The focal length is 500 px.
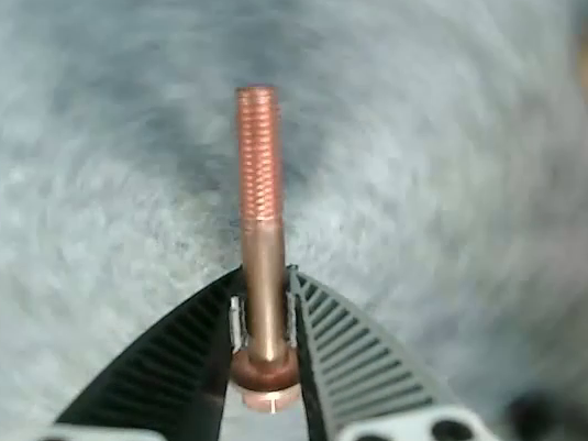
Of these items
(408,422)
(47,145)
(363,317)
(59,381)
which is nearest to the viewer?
(408,422)

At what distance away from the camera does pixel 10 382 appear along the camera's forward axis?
0.510 ft

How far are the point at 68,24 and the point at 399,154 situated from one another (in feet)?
0.284

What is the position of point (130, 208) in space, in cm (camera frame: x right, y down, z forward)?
(-4.4, -0.3, 13.3)

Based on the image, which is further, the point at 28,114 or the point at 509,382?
the point at 509,382

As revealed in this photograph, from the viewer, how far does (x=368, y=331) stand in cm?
10.1

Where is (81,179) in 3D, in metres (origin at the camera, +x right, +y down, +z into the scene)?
(-0.056, -0.011, 0.130)

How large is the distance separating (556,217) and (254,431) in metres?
0.115

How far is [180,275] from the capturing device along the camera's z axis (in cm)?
14.2

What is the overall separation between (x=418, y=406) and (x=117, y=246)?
0.304 feet

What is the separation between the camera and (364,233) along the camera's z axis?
13.9 cm

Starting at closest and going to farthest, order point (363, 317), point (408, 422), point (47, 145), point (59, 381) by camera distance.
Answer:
point (408, 422) → point (363, 317) → point (47, 145) → point (59, 381)

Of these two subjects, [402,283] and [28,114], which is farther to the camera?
[402,283]

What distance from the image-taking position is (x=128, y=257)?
0.139m

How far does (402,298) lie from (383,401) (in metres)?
0.068

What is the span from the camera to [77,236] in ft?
0.447

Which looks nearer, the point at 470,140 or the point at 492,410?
the point at 470,140

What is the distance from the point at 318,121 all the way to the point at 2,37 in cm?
7.8

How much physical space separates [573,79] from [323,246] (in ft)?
0.246

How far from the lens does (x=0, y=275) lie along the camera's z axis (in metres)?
0.140

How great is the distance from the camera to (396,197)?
135mm

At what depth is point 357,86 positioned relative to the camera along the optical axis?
0.401 feet

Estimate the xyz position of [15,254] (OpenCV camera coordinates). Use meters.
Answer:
(-0.078, 0.010, 0.138)
